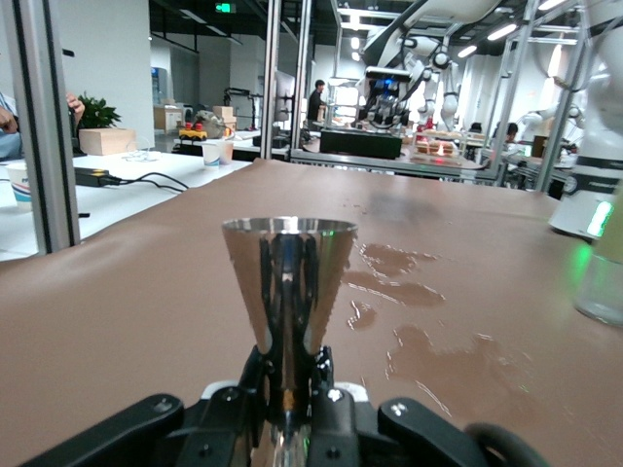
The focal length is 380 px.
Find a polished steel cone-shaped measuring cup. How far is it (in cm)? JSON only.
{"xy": [288, 260], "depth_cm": 10.0}
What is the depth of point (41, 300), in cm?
42.3
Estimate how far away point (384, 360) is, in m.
0.381
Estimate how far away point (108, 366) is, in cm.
33.3
